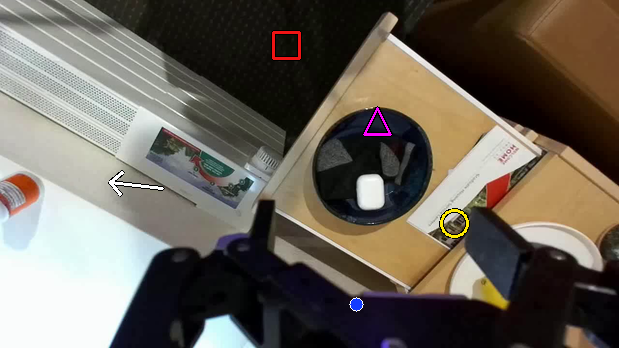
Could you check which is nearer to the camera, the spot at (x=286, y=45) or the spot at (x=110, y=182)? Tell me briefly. The spot at (x=110, y=182).
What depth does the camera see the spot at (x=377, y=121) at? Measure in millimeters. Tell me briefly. 579 mm or so.
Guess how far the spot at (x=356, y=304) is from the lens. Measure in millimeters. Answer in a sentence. I'd estimate 83 mm.
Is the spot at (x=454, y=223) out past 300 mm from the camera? yes
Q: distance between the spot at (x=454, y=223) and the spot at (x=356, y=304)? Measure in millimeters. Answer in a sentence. They're about 633 mm apart.
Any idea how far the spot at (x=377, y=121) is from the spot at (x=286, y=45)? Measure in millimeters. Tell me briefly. Looks like 741 mm.
